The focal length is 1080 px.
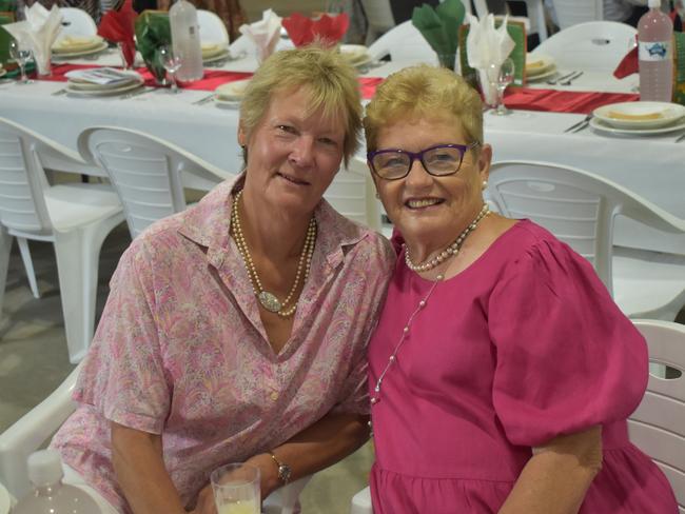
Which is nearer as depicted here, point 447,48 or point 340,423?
point 340,423

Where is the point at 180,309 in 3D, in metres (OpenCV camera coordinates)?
(-0.26, 0.08, 1.76)

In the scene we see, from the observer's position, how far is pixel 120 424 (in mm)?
1770

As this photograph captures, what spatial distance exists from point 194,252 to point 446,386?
47 cm

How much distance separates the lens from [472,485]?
1.65m

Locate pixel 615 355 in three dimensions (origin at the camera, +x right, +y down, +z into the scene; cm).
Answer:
(41, 15, 161)

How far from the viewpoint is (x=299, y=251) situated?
75.2 inches

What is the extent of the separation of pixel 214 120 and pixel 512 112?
1038 millimetres

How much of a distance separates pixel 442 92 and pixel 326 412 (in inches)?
24.4

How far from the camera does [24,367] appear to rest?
389 cm

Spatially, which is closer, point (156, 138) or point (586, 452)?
point (586, 452)

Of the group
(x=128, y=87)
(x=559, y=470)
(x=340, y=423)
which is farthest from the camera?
(x=128, y=87)

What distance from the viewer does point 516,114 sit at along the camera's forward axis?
11.4 feet

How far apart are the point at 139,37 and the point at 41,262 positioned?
123 cm

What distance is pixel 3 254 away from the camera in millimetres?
4055

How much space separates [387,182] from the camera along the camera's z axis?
1763 mm

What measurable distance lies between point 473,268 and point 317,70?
42 cm

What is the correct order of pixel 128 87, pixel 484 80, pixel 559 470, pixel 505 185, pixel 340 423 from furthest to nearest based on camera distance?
pixel 128 87, pixel 484 80, pixel 505 185, pixel 340 423, pixel 559 470

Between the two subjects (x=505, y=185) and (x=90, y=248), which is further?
(x=90, y=248)

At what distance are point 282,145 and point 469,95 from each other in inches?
12.5

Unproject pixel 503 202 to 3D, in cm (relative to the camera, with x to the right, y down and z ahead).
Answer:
(43, -15, 290)

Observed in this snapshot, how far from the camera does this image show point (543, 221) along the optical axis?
2832 millimetres

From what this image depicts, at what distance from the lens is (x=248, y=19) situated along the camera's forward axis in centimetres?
820
